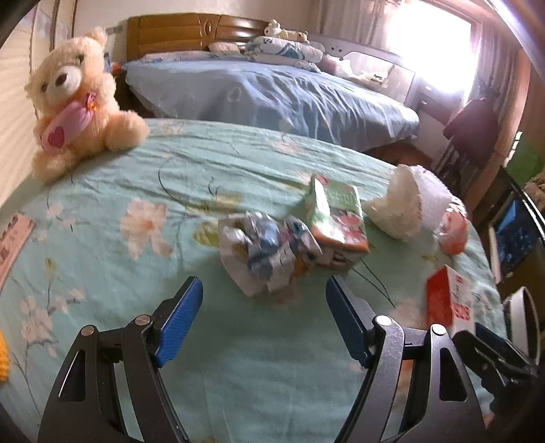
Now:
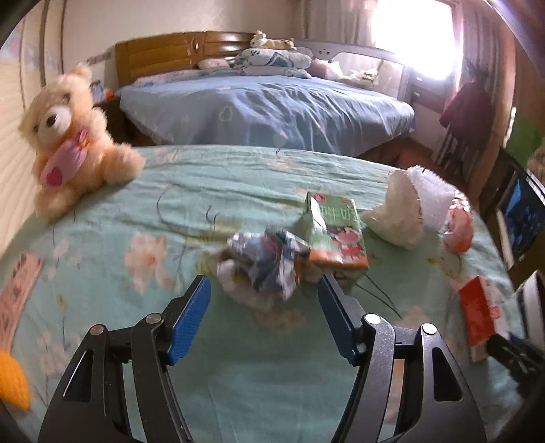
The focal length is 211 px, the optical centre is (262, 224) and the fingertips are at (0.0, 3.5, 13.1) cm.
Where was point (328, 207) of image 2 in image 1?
[331, 190]
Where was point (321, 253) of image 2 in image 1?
[323, 231]
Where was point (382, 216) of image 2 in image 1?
[382, 207]
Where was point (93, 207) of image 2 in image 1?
[92, 171]
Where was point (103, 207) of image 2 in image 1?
[102, 172]
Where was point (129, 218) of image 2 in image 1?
[129, 184]
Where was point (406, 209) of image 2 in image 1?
[406, 203]
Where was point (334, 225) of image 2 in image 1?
[337, 207]
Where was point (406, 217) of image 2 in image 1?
[405, 211]
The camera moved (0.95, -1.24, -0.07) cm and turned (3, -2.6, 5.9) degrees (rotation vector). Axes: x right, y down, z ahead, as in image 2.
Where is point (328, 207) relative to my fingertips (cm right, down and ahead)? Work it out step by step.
Match in image 1: (331, 190)
Lens distortion: small
Corrected for the turn = (331, 190) rotated by (-3, 2.6, -5.9) degrees = (338, 193)
Shift in y = 193 - 207 = -14 px
Pixels from centre = 193 - 224 = -31 px
Depth = (focal length · move down - pixels from centre · move ahead) / shift = (211 · (-1.24) - (-31) · (-0.07)) / (-14) = (-261.64 - 2.17) / (-14) = -263.81 / (-14) = 18.8 cm
Right of the camera ≈ 6.1 cm
Down from the camera ≈ -1.6 cm
Offset = (right, down, depth) - fingertips = (6.1, -1.6, 18.8) - (0.0, 3.5, 13.1) = (6.1, -5.1, 5.7) cm
Would closing now pinch that exact spot? no
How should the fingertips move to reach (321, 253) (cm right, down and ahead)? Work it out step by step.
Match in image 1: (323, 231)
Lens distortion: small
Corrected for the turn = (323, 231) rotated by (-3, 2.6, -5.9) degrees = (335, 235)
Shift in y = 235 - 253 = -18 px
Pixels from centre = 235 - 224 = 11 px
Depth = (focal length · move down - pixels from centre · move ahead) / shift = (211 · (-1.24) - 11 · (-0.07)) / (-18) = (-261.64 - (-0.77)) / (-18) = -260.87 / (-18) = 14.5 cm
Right of the camera = (x - centre x) · depth / focal length = (321 - 262) · 14.5 / 211 = 4.1 cm
Down from the camera = (y - centre y) · depth / focal length = (253 - 224) · 14.5 / 211 = 2.0 cm
Offset = (right, down, depth) - fingertips = (4.1, 2.0, 14.5) - (0.0, 3.5, 13.1) = (4.1, -1.5, 1.4) cm
Would closing now pinch that exact spot? no
